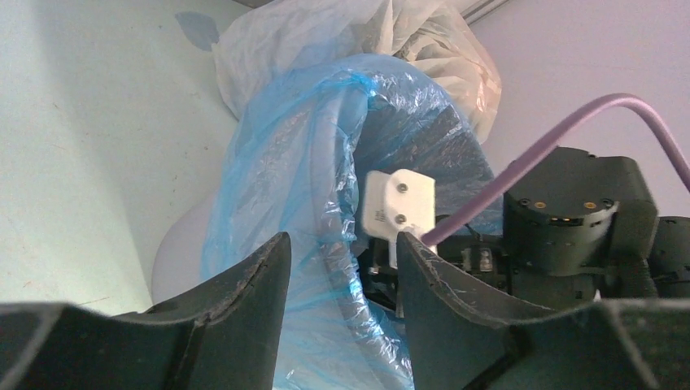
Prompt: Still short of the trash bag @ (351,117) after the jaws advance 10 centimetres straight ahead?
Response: No

